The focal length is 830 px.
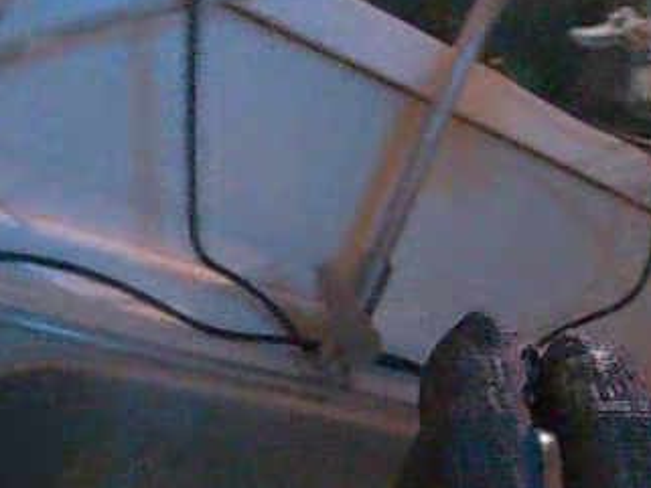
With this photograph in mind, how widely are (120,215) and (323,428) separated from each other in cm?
18.4

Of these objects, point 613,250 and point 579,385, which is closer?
point 579,385

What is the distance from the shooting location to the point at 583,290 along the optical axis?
2.212ft

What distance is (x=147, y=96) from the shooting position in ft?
1.721

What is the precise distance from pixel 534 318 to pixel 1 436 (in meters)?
0.417

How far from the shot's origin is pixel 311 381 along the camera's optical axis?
53.3 centimetres

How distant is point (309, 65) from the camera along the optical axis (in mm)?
546

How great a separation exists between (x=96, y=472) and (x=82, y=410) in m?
0.038

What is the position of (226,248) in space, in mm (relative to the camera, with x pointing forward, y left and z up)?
(561, 64, -4)

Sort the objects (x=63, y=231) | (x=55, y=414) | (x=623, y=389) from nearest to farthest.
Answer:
(x=623, y=389) → (x=55, y=414) → (x=63, y=231)

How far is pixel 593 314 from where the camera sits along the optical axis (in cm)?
62.9

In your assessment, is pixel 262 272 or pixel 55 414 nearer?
pixel 55 414

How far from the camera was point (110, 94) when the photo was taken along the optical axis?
0.518 meters

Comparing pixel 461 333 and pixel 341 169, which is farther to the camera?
pixel 341 169

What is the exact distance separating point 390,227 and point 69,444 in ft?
0.751

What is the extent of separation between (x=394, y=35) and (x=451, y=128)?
8.8 cm

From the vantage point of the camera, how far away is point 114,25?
506mm

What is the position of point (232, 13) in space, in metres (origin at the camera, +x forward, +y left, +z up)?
(0.520, 0.054, 0.137)

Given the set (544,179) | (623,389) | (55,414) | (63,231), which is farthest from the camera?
(544,179)

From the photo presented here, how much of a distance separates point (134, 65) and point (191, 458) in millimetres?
234

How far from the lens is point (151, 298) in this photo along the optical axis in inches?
21.11

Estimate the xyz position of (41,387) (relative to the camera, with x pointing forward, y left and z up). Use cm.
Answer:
(42.6, 13.8, -7.3)

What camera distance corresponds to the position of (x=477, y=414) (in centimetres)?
7.3
